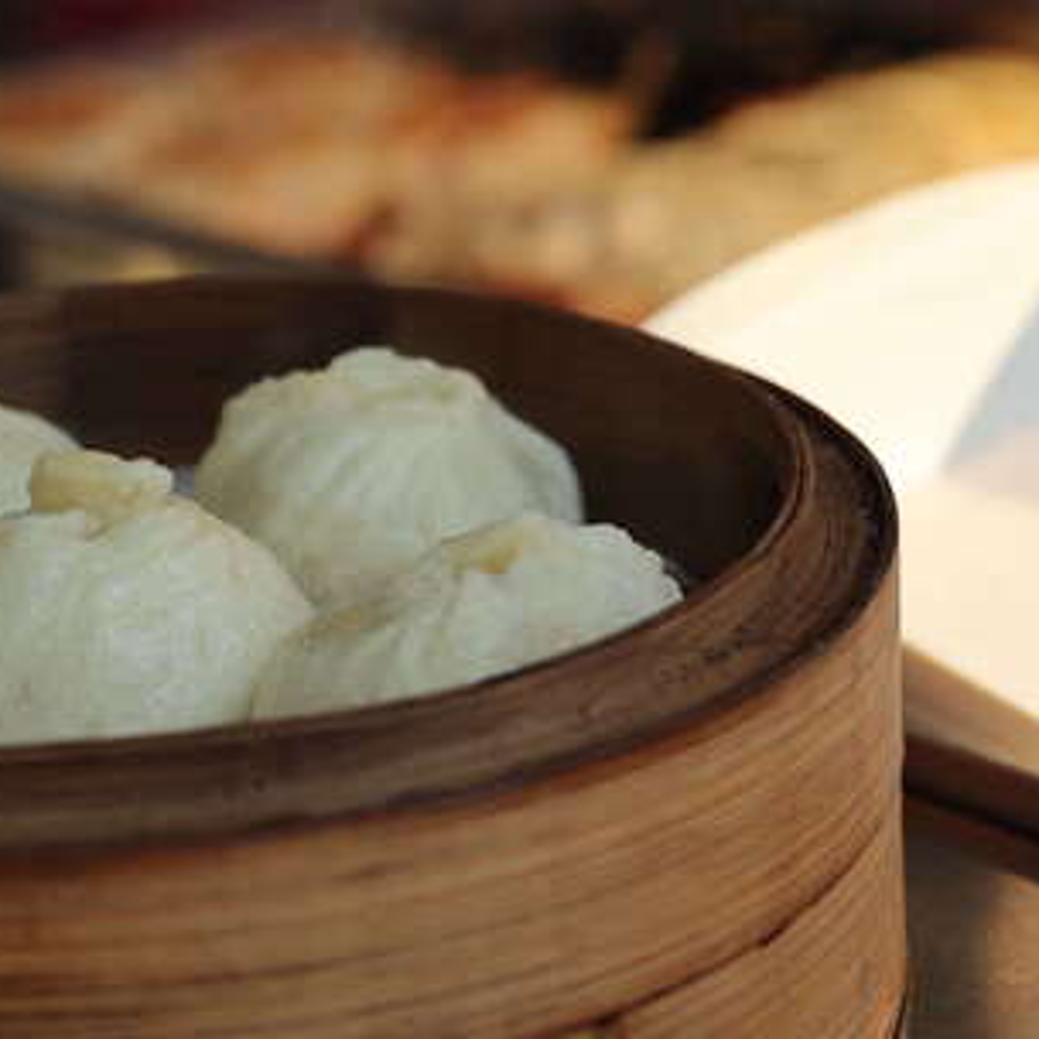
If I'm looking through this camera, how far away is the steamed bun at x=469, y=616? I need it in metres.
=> The camera is 0.527 m from the steamed bun at x=469, y=616.
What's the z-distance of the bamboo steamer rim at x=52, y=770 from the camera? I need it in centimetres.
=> 47.3 cm from the camera.
